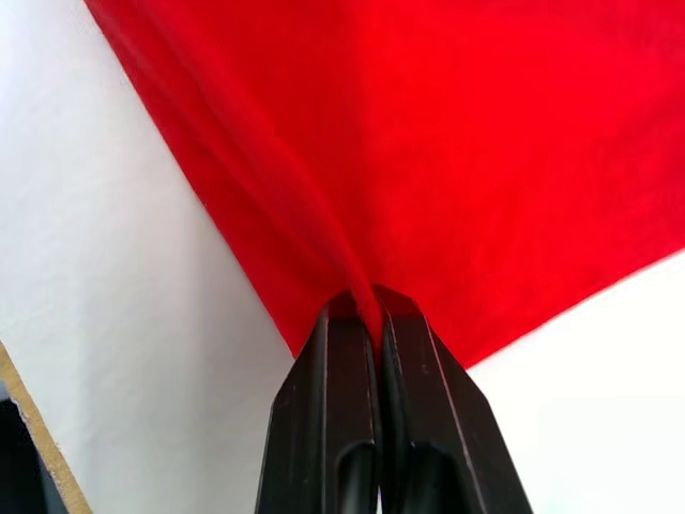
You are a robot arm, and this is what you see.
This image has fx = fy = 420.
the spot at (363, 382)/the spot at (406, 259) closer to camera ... the spot at (363, 382)
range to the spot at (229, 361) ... 11.5 cm
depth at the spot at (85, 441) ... 10.4 cm
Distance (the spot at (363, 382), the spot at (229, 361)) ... 6.5 cm
